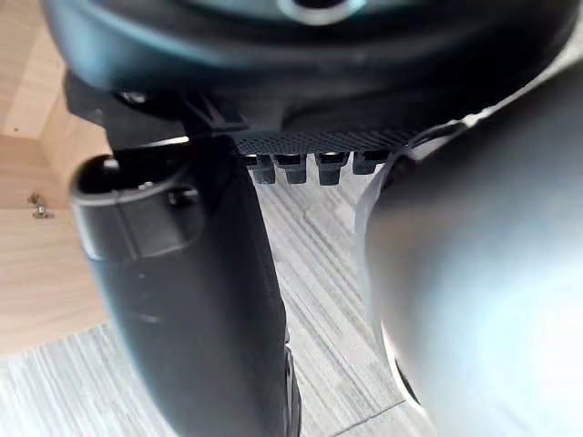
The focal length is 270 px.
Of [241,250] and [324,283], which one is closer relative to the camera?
[241,250]

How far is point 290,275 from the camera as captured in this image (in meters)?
0.686

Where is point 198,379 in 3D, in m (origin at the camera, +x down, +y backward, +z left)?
(0.035, -0.062, 0.022)

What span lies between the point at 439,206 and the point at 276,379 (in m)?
0.065

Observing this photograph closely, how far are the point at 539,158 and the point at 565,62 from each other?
1.63 inches

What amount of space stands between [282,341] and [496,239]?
6.7cm

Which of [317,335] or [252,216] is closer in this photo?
[252,216]

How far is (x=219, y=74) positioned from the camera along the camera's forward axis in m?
0.047

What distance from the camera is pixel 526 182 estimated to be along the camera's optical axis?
49 millimetres

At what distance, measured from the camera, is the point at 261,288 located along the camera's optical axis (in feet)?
0.228

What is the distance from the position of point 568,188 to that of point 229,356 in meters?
0.073

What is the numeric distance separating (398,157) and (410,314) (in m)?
0.042

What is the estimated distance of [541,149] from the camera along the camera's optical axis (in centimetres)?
4.9

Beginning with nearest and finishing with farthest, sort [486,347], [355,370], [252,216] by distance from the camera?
[486,347] → [252,216] → [355,370]

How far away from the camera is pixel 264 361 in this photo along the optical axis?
0.072m

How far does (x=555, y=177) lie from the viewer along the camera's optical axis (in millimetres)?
46

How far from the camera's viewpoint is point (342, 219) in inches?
24.29

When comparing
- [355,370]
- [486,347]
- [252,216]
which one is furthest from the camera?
[355,370]

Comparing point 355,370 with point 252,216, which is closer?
point 252,216

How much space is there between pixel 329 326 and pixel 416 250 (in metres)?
0.636

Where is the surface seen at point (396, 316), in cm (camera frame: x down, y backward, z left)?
(2.3, -6.9, -2.5)

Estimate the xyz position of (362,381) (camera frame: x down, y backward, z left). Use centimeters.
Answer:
(35.7, -62.2, -14.8)

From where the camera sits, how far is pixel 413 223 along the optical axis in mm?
65
